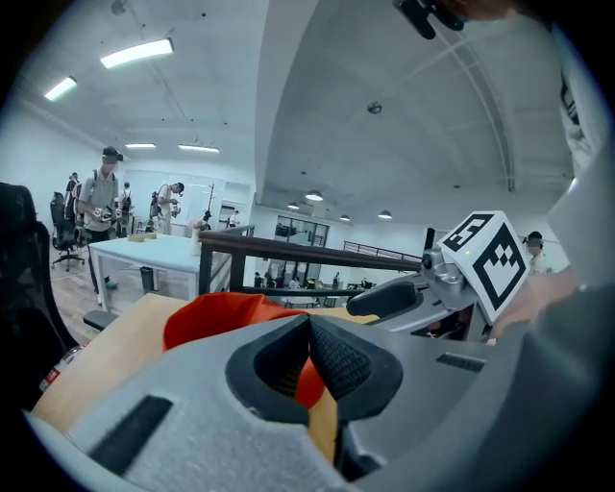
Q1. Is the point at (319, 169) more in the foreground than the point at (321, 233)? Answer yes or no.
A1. yes

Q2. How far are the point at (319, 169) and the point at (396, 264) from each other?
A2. ~4.23 m

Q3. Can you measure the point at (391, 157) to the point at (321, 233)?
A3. ~4.84 m

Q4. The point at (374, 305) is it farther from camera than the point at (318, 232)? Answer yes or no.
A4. no

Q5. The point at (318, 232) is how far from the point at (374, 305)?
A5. ~7.17 m

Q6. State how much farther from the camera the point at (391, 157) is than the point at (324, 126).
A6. ~0.40 m

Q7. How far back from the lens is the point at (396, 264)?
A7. ~0.93 m

